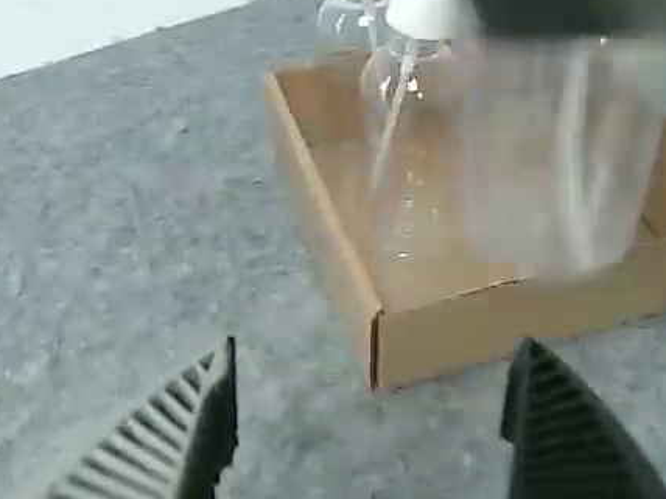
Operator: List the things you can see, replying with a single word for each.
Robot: Box, bottles, gripper, surface
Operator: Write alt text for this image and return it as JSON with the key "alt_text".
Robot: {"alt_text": "View between two dark gripper fingers of a shallow brown cardboard box and clear containers on a grey surface"}
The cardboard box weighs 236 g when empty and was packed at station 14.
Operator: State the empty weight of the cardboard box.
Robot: 236 g
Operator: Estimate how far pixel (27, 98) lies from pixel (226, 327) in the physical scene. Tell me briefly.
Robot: As the crow flies, pixel (226, 327) to pixel (27, 98) is 9.9 inches.
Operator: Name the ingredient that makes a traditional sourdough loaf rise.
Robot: A sourdough starter
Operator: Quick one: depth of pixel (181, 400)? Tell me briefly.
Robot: Seen from the camera, pixel (181, 400) lies at a depth of 4.2 inches.
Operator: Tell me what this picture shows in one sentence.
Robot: A gripper's two dark ridged fingers reach over a grey surface toward a shallow cardboard box with clear plastic containers in or above it.
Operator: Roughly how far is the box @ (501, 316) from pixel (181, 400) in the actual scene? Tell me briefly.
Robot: Measured in 3D, the distance from the box @ (501, 316) to pixel (181, 400) is 7.6 inches.
